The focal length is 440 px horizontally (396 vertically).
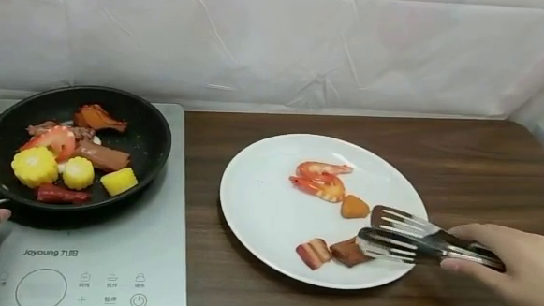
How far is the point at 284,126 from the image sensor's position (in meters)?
0.724

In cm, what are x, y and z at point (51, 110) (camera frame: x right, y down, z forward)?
(-27.4, -5.9, 50.4)

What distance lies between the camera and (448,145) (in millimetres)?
696

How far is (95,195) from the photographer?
44.7cm

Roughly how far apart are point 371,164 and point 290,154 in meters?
0.105

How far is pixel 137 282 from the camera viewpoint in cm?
40.4

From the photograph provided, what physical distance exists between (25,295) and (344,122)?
1.881ft

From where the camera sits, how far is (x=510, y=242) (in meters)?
0.442

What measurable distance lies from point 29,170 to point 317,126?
454 mm

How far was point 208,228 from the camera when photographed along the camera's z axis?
1.730ft

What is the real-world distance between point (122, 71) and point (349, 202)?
1.172 ft

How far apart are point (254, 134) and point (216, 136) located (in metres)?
0.061

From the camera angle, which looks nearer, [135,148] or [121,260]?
[121,260]

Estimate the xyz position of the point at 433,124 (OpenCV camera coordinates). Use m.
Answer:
(0.260, -0.053, 0.789)

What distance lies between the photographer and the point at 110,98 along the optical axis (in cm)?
51.7

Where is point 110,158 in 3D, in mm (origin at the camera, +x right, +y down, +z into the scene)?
(-185, 8, 477)

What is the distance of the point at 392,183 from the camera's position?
0.572 metres

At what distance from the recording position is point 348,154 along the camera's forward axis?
61.8 cm

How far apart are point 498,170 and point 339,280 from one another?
307mm
